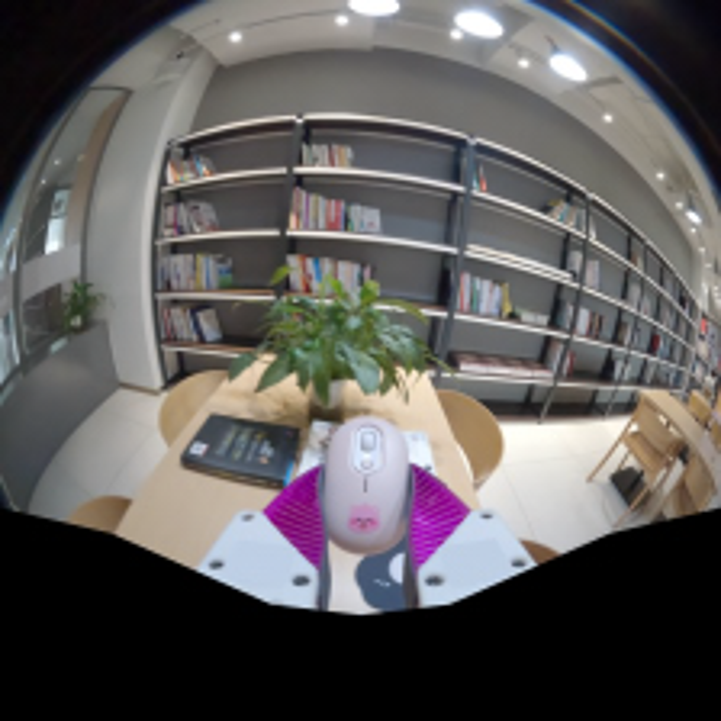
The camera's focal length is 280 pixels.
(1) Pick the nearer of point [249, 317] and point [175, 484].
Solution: Point [175, 484]
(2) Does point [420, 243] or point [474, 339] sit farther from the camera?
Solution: Point [474, 339]
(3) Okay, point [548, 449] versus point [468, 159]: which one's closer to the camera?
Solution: Point [468, 159]
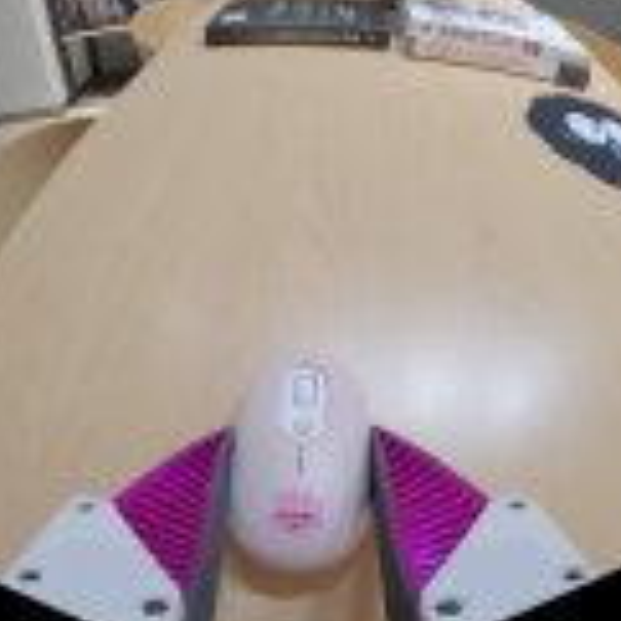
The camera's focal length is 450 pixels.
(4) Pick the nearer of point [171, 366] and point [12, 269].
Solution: Point [171, 366]
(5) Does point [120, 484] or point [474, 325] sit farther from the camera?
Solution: Point [474, 325]
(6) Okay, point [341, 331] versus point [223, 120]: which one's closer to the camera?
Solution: Point [341, 331]
